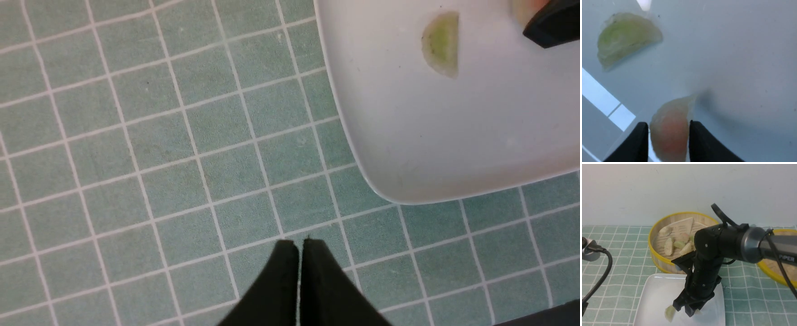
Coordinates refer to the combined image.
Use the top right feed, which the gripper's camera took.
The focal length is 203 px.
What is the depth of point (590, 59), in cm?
16.0
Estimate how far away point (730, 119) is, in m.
0.145
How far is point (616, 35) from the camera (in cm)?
14.4
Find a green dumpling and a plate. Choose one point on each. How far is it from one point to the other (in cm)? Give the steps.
Green dumpling: pixel (625, 38), depth ≈ 14.3 cm
Plate: pixel (737, 56), depth ≈ 13.2 cm
Offset across the image ≈ 7.6 cm
Depth offset = 14.3 - 13.2 = 1.1 cm
Total distance = √(offset across the image² + depth offset²) = √(7.6² + 1.1²) = 7.7 cm
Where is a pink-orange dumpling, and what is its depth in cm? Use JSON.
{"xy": [670, 132], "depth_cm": 11.5}
